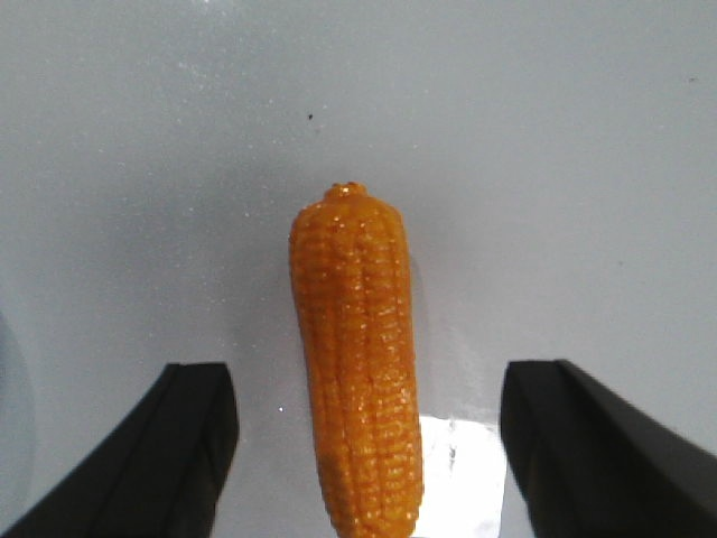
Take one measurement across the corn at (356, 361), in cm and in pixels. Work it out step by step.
Physical size ≈ 3.7 cm
Edge pixels: (307, 365), (413, 357)
Size in the image = √((413 - 307)² + (365 - 357)²) = 106 px
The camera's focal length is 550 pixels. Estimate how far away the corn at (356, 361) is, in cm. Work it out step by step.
Distance = focal length × physical size / size in the image = 550 × 3.7 / 106 = 19.2 cm
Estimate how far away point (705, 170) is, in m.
0.235
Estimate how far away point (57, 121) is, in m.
0.231
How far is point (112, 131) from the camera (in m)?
0.231
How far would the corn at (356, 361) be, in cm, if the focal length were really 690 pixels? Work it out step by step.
Distance = focal length × physical size / size in the image = 690 × 3.7 / 106 = 24.1 cm
